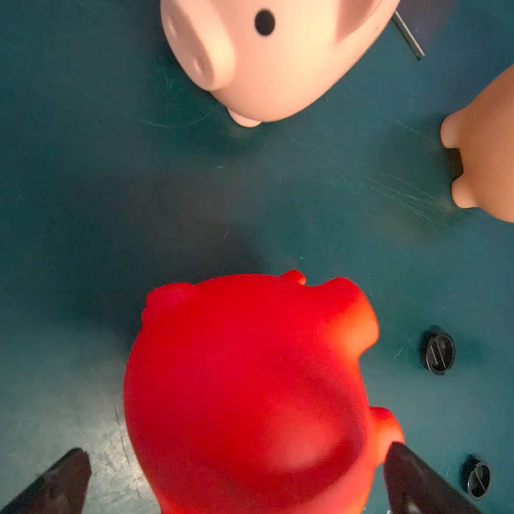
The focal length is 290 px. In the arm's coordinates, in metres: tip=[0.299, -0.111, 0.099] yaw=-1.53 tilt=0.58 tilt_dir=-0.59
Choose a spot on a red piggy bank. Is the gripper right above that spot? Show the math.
Red piggy bank: at (250, 386)
Where the gripper would land: (235, 437)
Offset right in the picture ≈ 0.004 m
Offset up in the picture ≈ 0.017 m
Picture right, in the arm's axes = (cos(yaw), sin(yaw)) = (cos(-1.53), sin(-1.53)) = (0.041, -0.999)
Picture up, in the arm's axes = (-sin(yaw), cos(yaw)) = (0.999, 0.041)
Move = offset right * picture right + offset up * picture up = 0.004 * (0.041, -0.999) + 0.017 * (0.999, 0.041) = (0.017, -0.003) m
New position = tip + move = (0.299, -0.111) + (0.017, -0.003) = (0.316, -0.114) m
Length of the move = sqrt(0.017^2 + (-0.003)^2) = 0.017 m
Lined up (within 0.02 m)? 0.017 < 0.02, so yes
